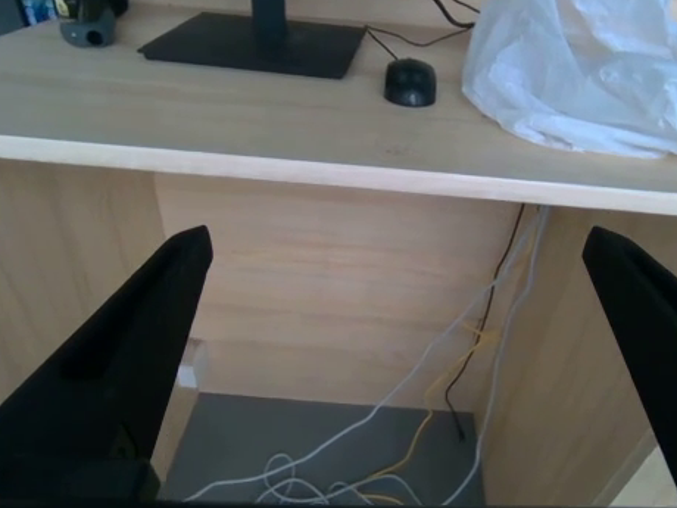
In this picture, how far from the camera is the bag at [617, 68]?
33cm.
In this picture, how far from the camera is the surface at [200, 364]?
109cm.
In this picture, how far from the camera is the surface at [467, 461]?
106cm.
In this picture, how far from the camera is the surface at [178, 109]?
40cm.
In this picture, how far from the camera is the surface at [315, 284]?
97cm.
